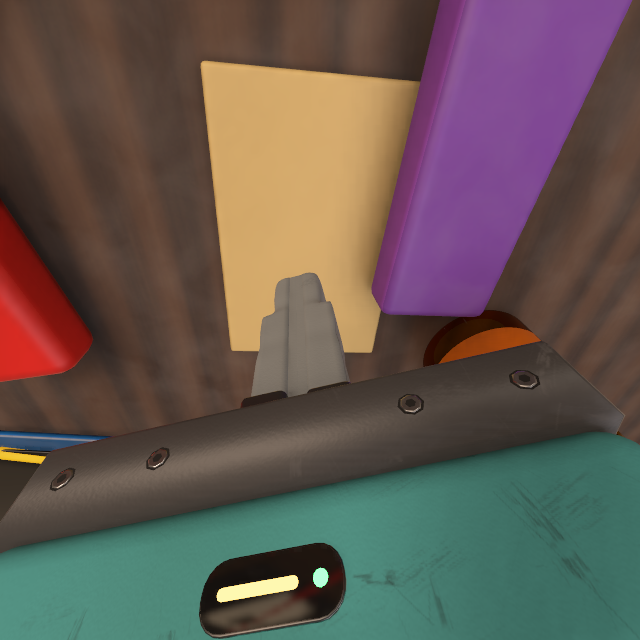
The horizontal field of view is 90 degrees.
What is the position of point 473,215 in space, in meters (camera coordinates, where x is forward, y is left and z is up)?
(0.208, -0.101, 0.069)

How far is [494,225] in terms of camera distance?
8.45 inches

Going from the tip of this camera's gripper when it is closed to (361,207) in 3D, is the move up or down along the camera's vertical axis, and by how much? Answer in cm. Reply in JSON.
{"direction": "up", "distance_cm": 7.2}

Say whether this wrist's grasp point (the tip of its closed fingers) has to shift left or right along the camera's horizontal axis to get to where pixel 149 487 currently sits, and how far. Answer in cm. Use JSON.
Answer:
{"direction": "left", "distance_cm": 2.2}

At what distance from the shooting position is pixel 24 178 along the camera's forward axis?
0.714ft

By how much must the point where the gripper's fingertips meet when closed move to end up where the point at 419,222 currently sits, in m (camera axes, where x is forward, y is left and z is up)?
(0.054, -0.073, 0.051)

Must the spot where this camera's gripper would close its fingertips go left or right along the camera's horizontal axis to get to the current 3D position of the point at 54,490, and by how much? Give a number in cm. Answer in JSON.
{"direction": "left", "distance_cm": 4.3}

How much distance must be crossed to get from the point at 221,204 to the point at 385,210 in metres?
0.12

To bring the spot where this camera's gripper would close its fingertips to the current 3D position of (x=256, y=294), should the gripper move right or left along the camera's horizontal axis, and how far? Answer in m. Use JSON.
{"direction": "left", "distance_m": 0.046}

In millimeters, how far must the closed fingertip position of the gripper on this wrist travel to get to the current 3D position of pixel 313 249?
111

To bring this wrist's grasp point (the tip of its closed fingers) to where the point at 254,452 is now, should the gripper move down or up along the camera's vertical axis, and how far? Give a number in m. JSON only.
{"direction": "down", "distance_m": 0.037}

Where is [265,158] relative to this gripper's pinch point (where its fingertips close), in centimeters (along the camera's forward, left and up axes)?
(6.3, 2.8, 9.7)

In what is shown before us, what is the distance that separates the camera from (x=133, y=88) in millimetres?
194

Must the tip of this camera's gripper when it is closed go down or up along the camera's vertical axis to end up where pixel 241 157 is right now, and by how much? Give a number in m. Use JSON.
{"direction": "up", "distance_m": 0.097}

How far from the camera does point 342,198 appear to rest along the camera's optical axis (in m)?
0.23

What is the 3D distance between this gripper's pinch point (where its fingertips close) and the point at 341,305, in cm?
13.6

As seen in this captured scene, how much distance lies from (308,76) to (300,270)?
12.8cm

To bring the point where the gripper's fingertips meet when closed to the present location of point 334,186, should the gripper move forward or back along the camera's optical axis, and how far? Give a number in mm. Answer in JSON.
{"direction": "forward", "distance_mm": 76}

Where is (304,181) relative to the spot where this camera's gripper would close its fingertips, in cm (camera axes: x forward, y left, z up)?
(7.3, 0.2, 8.6)

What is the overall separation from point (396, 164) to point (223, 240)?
0.455 ft
